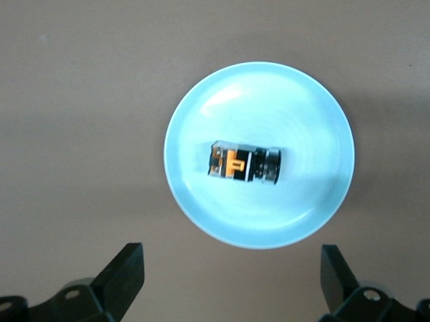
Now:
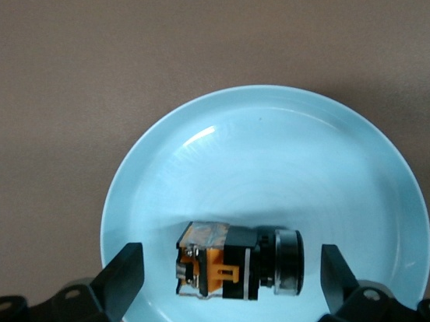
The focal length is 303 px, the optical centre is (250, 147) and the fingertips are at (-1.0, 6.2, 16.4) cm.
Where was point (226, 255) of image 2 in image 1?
[238, 155]
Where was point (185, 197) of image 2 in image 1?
[215, 125]
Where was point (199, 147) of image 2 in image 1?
[227, 96]
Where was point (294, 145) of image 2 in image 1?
[283, 100]
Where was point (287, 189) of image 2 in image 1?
[276, 126]
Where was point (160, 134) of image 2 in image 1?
[204, 86]
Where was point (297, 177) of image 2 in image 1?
[283, 120]
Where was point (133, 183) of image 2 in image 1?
[186, 113]
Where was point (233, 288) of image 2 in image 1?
[239, 174]
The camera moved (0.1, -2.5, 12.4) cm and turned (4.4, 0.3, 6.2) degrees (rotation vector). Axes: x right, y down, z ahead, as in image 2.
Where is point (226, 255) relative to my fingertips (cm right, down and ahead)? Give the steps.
Same point in image 1: (238, 155)
Lens distortion: small
With the camera's turn undone = (238, 155) rotated by (-4.4, -0.3, -6.2) degrees = (239, 180)
Disparity in y = 180 - 255 = -75 px
Pixels from centre = 180 - 147 = 33 px
Depth = (focal length * move down - pixels from centre * move ahead) / disparity = (303 * (-2.5) - 33 * 12.4) / (-75) = (-757.5 - 409.2) / (-75) = -1166.7 / (-75) = 15.6 cm
Right of the camera = (x - centre x) * depth / focal length = (226 - 250) * 15.6 / 303 = -1.2 cm
Down from the camera = (y - centre y) * depth / focal length = (255 - 147) * 15.6 / 303 = 5.6 cm
From the fingertips = (right, down, depth) - fingertips = (-1.2, 5.6, 15.6) - (-1.0, 6.2, 16.4) = (-0.2, -0.6, -0.8) cm
Would closing now pinch that exact spot? yes
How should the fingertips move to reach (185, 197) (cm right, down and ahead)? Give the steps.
Same point in image 1: (215, 125)
Lens distortion: small
With the camera's turn undone = (215, 125) rotated by (-4.4, -0.3, -6.2) degrees = (213, 152)
Disparity in y = 152 - 197 = -45 px
Pixels from centre = 152 - 147 = 5 px
Depth = (focal length * move down - pixels from centre * move ahead) / disparity = (303 * (-2.5) - 5 * 12.4) / (-45) = (-757.5 - 62) / (-45) = -819.5 / (-45) = 18.2 cm
Right of the camera = (x - centre x) * depth / focal length = (185 - 250) * 18.2 / 303 = -3.9 cm
Down from the camera = (y - centre y) * depth / focal length = (197 - 147) * 18.2 / 303 = 3.0 cm
From the fingertips = (right, down, depth) - fingertips = (-3.9, 3.0, 18.2) - (-1.0, 6.2, 16.4) = (-2.9, -3.2, 1.8) cm
Would closing now pinch that exact spot? no
